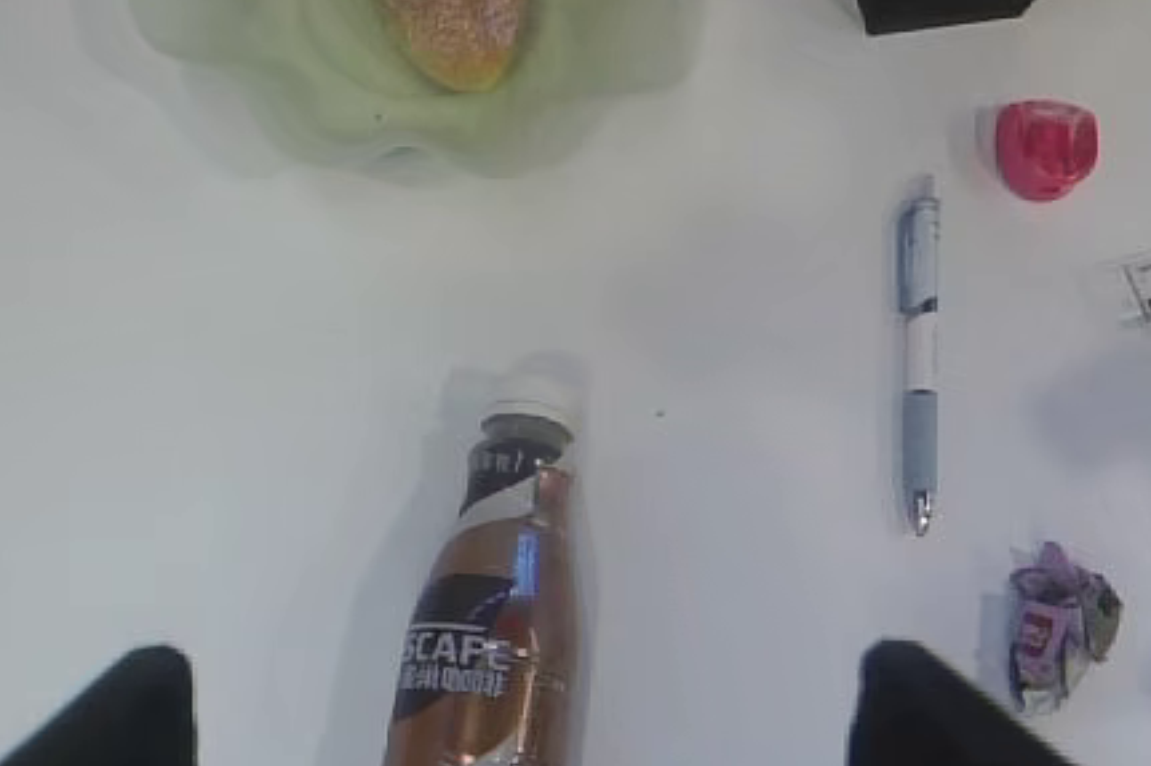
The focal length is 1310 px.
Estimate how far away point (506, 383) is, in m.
0.467
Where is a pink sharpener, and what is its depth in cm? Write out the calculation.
Pixel: (1045, 140)
Edge pixels: (1048, 100), (1048, 198)
Size in pixels = 198 - 100 = 98 px
Real size: about 4.1 cm
Distance = focal length * real size / size in pixels = 1310 * 4.1 / 98 = 54.8 cm
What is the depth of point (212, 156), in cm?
51.5
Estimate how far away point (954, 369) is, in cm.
51.9
